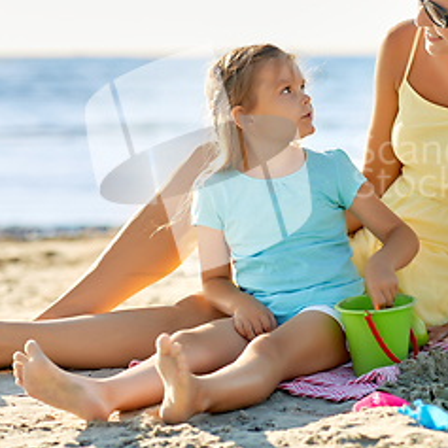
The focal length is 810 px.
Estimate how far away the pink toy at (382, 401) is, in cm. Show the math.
Opposite edges: (351, 408), (407, 402)
True span ≈ 17.4 cm
Span in pixels = sqrt((407 - 351)^2 + (408 - 402)^2) = 56 px
Distance from the camera = focal length * true span / span in pixels = 810 * 17.4 / 56 = 251.7 cm
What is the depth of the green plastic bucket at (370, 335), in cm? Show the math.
Opposite edges: (361, 294), (361, 375)
True span ≈ 27.7 cm
Span in pixels = 375 - 294 = 81 px
Distance from the camera = focal length * true span / span in pixels = 810 * 27.7 / 81 = 277.0 cm
